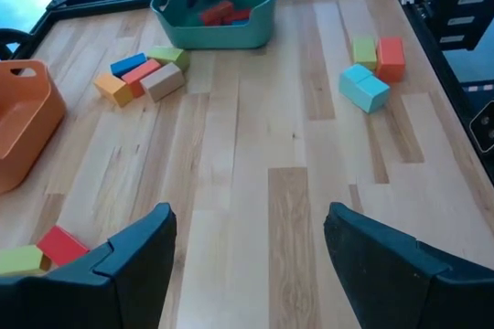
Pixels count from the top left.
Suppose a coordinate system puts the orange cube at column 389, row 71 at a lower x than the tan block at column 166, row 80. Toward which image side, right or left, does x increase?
Left.

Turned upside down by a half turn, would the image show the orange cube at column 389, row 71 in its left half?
Yes.

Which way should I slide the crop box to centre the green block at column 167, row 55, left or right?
Left.

